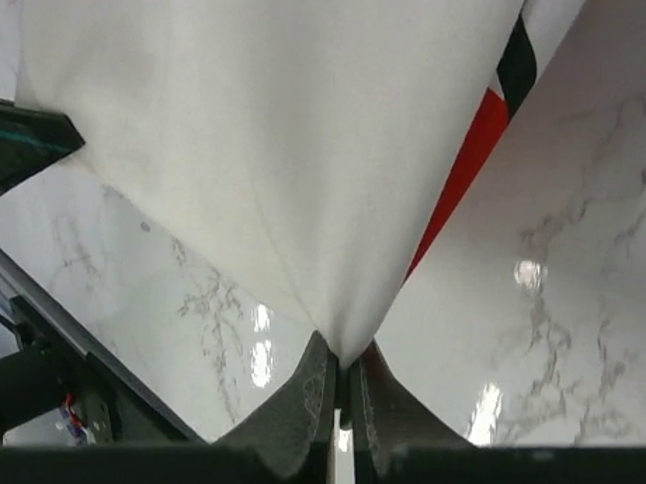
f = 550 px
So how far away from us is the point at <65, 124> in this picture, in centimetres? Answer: About 21.2cm.
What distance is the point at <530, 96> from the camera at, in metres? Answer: Depth: 0.146m.
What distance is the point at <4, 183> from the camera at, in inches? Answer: Close to 8.3in.
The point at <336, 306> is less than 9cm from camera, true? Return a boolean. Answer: False
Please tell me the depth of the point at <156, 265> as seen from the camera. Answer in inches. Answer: Roughly 13.2in.
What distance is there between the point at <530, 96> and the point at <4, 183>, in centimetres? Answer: I'd say 18.6cm.
